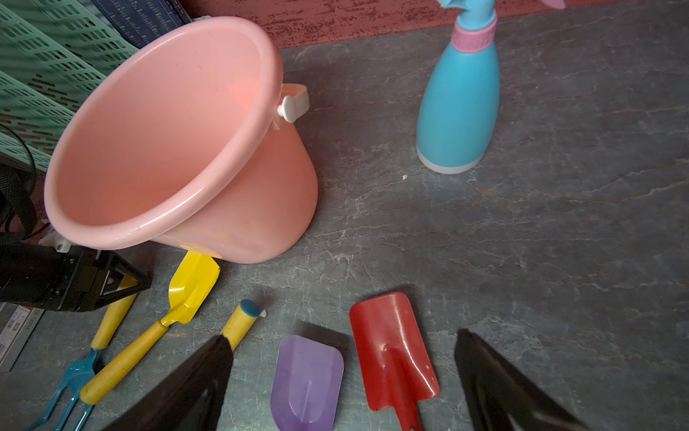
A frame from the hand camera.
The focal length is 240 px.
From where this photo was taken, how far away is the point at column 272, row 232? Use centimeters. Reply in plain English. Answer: The depth of the point at column 272, row 232 is 26.0 centimeters.
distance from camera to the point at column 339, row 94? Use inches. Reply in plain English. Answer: The point at column 339, row 94 lies at roughly 16.3 inches from the camera.
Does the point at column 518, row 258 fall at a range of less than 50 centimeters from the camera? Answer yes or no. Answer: Yes
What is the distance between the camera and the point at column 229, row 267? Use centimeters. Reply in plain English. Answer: Along the camera's viewing axis, the point at column 229, row 267 is 33.6 centimeters out.
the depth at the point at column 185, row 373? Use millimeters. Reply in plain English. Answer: Seen from the camera, the point at column 185, row 373 lies at a depth of 73 millimeters.
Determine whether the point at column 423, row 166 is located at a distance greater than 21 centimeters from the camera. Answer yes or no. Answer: Yes
